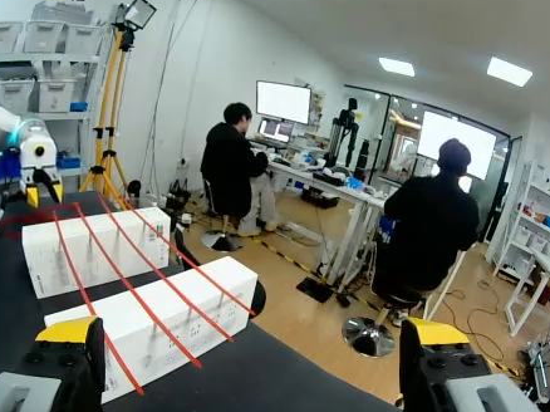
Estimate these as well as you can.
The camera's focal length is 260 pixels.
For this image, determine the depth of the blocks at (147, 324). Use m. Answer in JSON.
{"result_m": 0.225}

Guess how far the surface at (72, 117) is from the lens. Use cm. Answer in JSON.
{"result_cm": 131.2}

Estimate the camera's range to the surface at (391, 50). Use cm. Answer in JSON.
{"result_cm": 321.2}

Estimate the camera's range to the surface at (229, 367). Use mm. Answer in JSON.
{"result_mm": 314}

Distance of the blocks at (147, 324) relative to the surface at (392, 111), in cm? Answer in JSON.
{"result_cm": 572.5}

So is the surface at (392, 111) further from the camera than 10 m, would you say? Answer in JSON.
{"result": false}

